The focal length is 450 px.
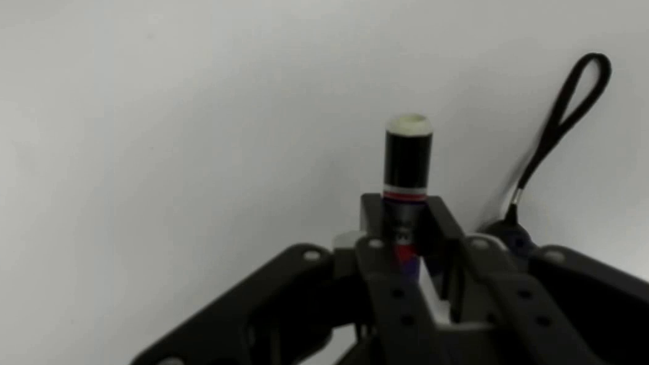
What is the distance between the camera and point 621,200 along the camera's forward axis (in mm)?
275

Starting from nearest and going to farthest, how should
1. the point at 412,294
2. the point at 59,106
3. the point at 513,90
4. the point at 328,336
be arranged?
the point at 412,294 < the point at 328,336 < the point at 59,106 < the point at 513,90

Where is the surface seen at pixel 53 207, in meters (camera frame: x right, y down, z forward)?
(-0.139, 0.013, 0.233)

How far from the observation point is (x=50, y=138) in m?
0.224

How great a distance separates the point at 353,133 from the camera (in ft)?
0.797

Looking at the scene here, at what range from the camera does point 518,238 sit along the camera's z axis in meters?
0.244

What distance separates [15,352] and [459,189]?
10.38 inches

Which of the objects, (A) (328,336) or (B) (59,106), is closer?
(A) (328,336)

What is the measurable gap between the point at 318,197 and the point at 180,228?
76mm

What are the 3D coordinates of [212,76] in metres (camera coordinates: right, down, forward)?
(-0.057, -0.053, 0.226)

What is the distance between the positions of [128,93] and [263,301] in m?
0.163

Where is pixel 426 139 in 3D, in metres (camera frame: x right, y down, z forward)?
(0.035, -0.015, 0.154)

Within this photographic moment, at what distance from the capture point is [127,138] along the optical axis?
0.750 feet

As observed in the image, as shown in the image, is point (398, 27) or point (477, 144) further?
point (477, 144)

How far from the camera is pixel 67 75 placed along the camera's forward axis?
0.217 meters

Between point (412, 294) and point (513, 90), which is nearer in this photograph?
point (412, 294)

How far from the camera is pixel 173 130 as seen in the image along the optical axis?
23.0 cm

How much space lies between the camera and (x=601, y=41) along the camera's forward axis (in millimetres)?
247

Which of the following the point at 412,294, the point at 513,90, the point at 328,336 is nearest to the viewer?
the point at 412,294

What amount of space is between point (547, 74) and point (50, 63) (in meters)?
0.256

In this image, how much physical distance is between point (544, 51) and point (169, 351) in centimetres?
24.0

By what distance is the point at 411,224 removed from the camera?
164mm

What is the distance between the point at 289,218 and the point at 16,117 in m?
0.144
